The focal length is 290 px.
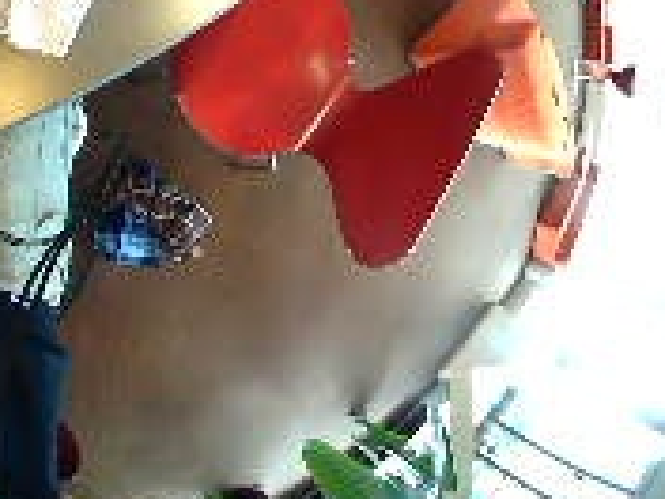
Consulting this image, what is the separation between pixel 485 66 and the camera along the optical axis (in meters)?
0.418

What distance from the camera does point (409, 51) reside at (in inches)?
39.15

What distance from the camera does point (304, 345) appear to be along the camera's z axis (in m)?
1.376

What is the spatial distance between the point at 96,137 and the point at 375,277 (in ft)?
4.151

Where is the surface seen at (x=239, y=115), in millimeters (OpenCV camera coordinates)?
(-181, -250, 502)

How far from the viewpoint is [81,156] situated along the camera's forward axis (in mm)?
650

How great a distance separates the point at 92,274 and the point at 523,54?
162.9 cm

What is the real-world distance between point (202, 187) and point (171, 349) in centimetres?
65.4

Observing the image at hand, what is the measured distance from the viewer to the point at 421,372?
2.084 m

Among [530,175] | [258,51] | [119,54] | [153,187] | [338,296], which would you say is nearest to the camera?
[119,54]

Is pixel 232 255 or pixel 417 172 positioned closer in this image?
pixel 417 172

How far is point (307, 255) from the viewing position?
1.189 m

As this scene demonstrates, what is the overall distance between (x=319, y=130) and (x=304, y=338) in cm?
102.2

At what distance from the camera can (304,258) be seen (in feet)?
3.897

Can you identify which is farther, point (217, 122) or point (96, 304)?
point (96, 304)

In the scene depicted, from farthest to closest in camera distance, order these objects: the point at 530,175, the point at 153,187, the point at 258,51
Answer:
the point at 530,175 > the point at 153,187 > the point at 258,51

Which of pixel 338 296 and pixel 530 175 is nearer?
pixel 338 296

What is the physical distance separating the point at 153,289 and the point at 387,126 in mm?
916

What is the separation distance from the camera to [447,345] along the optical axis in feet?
7.027

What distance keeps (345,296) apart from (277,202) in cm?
58.1

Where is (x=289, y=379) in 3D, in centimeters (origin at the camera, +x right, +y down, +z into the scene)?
(-20.0, 64.4, 142.3)

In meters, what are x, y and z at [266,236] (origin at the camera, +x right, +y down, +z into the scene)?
(-0.239, -0.042, 1.063)

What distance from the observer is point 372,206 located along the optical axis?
1.603 ft
